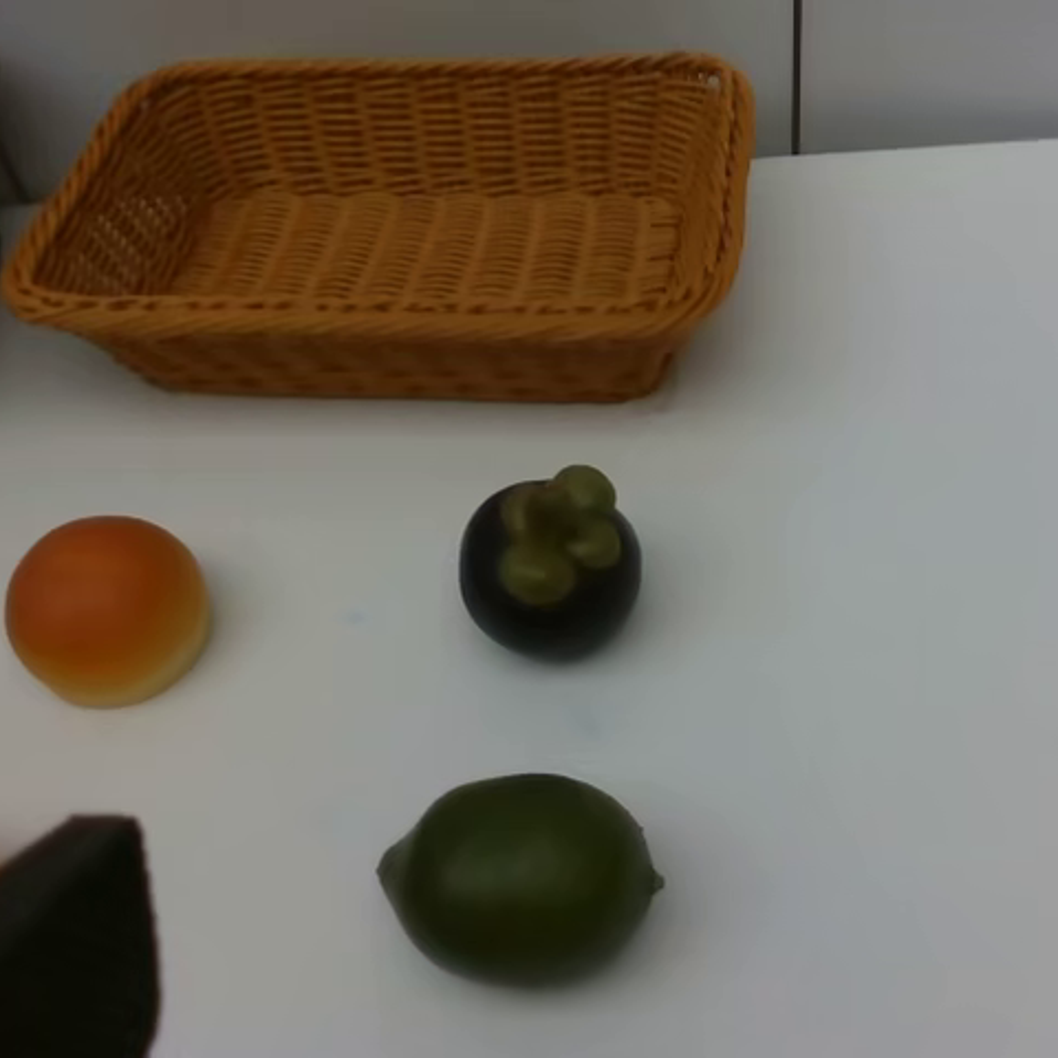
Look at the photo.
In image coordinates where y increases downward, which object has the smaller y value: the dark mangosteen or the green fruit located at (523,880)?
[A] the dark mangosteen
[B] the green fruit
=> [A]
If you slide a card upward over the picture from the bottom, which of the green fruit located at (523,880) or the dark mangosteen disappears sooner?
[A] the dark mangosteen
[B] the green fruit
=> [B]
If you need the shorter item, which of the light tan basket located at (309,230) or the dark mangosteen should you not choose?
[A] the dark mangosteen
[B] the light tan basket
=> [B]
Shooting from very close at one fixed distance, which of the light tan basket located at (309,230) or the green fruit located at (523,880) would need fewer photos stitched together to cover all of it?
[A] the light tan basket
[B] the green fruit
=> [B]
